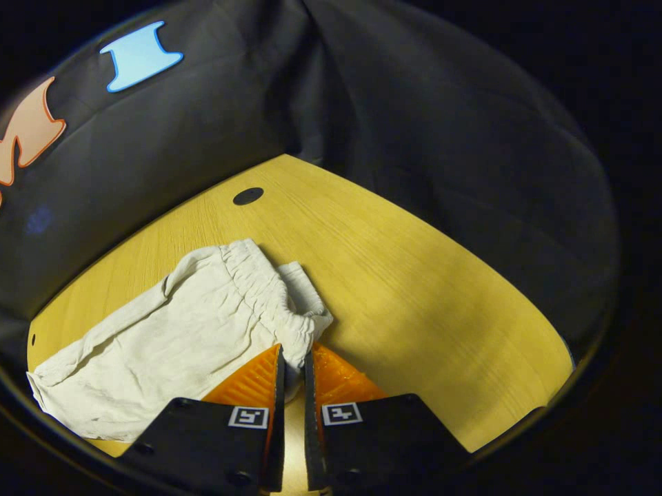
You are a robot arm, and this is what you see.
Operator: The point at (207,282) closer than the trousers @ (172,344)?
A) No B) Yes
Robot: A
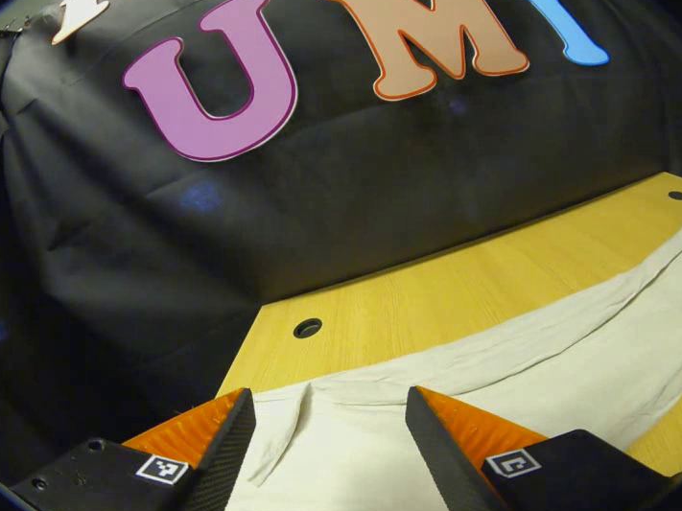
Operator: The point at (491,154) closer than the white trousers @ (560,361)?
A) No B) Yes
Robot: A
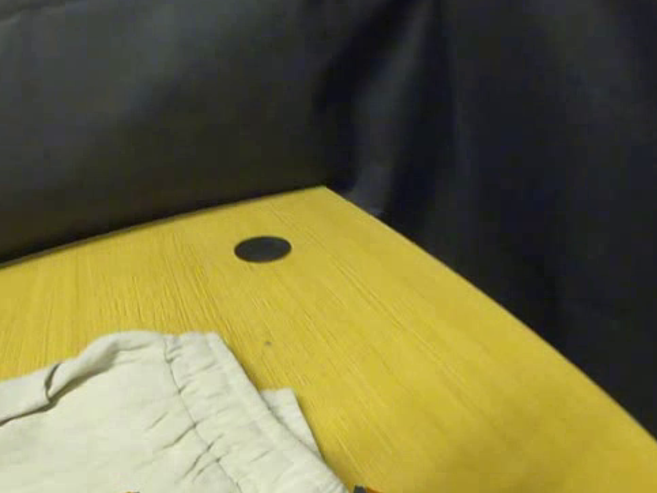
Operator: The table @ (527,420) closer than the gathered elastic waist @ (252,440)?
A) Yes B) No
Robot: B
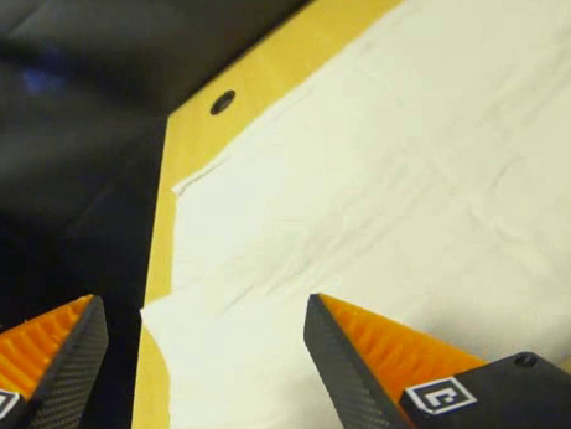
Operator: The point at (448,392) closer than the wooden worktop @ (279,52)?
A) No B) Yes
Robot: B
